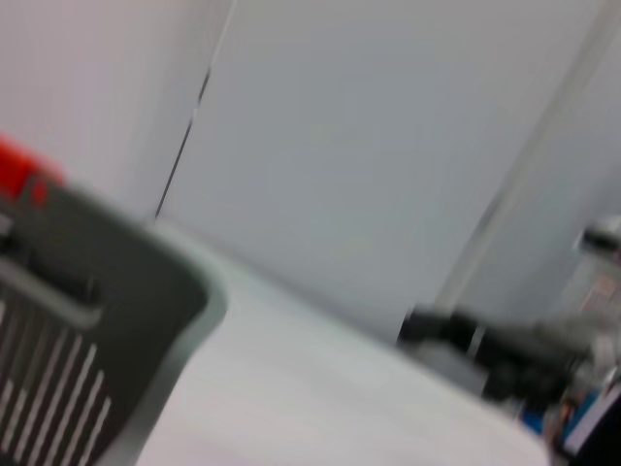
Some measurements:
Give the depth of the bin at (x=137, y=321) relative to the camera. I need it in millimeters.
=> 311 mm
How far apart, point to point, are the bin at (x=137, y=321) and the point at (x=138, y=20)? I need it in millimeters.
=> 353 mm
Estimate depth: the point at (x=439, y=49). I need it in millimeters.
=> 696 mm
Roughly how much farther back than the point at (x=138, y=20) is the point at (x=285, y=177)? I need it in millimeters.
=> 215 mm
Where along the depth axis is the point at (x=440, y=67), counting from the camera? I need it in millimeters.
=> 701 mm
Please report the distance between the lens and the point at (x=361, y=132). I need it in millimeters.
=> 737 mm
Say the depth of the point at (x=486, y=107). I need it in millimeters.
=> 704 mm
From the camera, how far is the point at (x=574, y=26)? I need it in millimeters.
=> 665 mm
